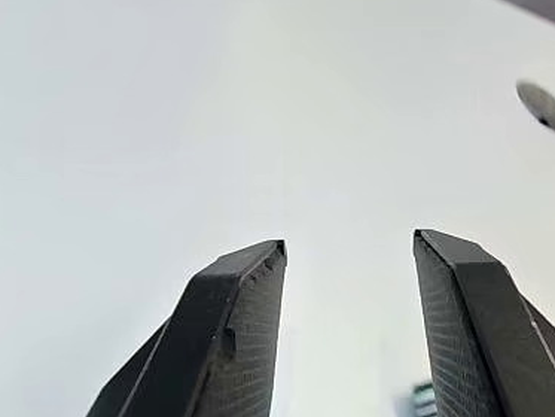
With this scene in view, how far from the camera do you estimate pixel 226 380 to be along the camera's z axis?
64 millimetres

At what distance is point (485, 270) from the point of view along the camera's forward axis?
70 millimetres

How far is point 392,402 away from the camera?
17.5 cm

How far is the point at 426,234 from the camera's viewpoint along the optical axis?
0.093 m

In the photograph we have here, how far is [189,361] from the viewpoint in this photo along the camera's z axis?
0.202 feet

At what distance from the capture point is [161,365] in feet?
0.202

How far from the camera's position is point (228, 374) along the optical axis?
65 mm

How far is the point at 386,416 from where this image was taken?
17.1 cm

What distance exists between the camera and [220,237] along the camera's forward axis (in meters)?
0.197
